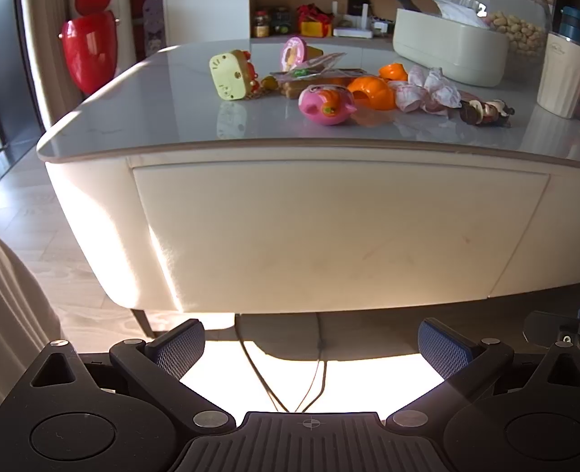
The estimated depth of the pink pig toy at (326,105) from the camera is 0.256 m.
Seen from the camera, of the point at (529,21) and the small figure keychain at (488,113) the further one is the point at (529,21).
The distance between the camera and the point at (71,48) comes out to 1.035 m.
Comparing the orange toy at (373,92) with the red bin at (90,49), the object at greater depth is the red bin.
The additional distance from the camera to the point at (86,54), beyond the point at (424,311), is 0.492 m.
